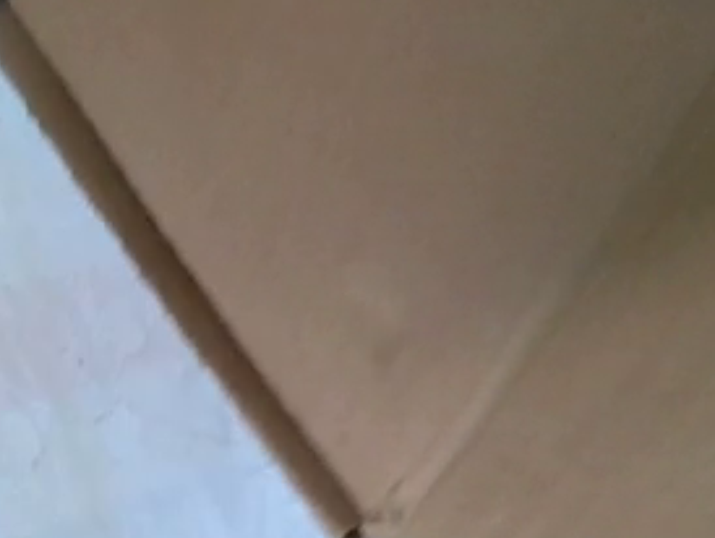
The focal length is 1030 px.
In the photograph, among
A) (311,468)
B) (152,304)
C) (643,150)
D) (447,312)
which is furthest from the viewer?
(152,304)

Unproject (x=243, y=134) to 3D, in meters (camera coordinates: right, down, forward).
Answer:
(-0.016, -0.019, 0.146)

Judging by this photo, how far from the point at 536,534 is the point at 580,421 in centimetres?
2.4

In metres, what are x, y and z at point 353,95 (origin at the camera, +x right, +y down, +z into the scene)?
(0.000, -0.021, 0.128)

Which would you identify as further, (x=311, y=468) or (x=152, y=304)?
(x=152, y=304)

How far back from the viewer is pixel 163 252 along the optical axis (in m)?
0.167

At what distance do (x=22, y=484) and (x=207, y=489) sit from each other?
15.5 centimetres

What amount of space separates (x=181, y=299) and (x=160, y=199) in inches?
0.64

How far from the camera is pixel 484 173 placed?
0.114m

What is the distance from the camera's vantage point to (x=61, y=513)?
1.250ft

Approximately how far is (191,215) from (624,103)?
80mm

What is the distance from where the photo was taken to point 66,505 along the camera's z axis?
0.374 meters

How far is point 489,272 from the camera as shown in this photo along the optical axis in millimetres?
116

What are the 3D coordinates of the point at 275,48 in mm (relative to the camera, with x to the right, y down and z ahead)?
(-11, -29, 138)

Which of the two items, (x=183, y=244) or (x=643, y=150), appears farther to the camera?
(x=183, y=244)

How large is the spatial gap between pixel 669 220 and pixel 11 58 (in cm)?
13.4

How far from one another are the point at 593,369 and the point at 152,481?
0.226 metres

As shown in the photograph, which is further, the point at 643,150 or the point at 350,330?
the point at 350,330

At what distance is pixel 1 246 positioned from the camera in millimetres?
372

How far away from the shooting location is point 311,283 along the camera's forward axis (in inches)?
5.53

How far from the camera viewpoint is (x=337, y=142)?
0.432 feet

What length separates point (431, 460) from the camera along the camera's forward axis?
129 millimetres

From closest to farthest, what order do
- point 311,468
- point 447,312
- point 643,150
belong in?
point 643,150 < point 447,312 < point 311,468
